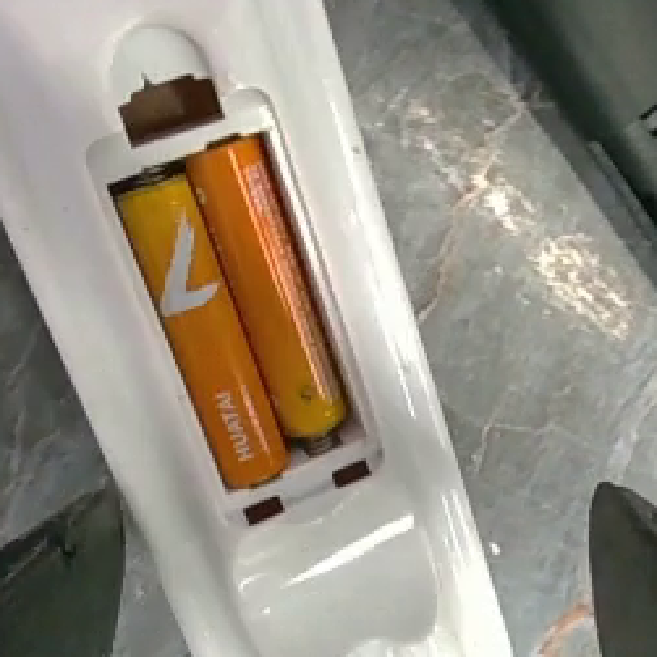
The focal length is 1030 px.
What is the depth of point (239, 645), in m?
0.147
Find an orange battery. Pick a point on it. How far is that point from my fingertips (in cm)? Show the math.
Where the fingertips would meet: at (353, 522), depth ≈ 14.9 cm
Orange battery: at (163, 226), depth ≈ 13.2 cm
Forward = object depth − fingertip depth = 13.2 − 14.9 = -1.7 cm
Right of the fingertips ≈ -2.4 cm
Down from the fingertips ≈ -4.0 cm
Total distance = √(forward² + right² + down²) = √((-1.7)² + (-2.4)² + (-4.0)²) = 5.0 cm
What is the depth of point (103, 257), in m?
0.131
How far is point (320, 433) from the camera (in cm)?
14.7
